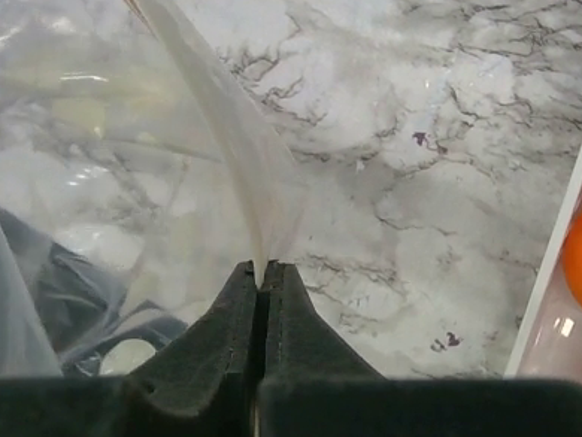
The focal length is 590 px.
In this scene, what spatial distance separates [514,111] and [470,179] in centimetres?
5.0

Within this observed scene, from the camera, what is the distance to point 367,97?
0.401 m

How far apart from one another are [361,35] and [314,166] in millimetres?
97

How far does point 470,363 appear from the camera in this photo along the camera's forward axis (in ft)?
1.268

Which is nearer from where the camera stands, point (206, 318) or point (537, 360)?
point (206, 318)

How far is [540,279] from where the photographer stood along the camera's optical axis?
0.934ft

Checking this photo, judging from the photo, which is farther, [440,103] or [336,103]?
[336,103]

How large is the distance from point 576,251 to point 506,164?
0.287ft

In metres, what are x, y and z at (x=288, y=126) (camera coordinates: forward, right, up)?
(0.428, -0.002, 0.068)

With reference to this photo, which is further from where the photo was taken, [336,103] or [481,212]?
[336,103]

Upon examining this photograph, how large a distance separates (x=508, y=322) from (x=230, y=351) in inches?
12.73

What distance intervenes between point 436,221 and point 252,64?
0.586 feet

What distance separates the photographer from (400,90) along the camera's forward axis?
390 millimetres

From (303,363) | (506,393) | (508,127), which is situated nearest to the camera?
(506,393)

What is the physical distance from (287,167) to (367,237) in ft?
0.255

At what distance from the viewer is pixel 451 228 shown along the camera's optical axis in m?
0.384

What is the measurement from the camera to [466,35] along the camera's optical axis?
14.51 inches

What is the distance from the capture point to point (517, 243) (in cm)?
36.7

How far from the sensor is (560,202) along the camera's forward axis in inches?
13.92

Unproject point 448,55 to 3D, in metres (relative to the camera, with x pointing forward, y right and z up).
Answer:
(0.375, 0.102, 0.106)

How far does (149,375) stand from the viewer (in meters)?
0.080

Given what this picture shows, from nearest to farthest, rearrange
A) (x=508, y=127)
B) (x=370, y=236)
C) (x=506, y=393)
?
(x=506, y=393) < (x=508, y=127) < (x=370, y=236)

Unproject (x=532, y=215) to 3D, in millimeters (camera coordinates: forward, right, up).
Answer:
(362, 150, 2)
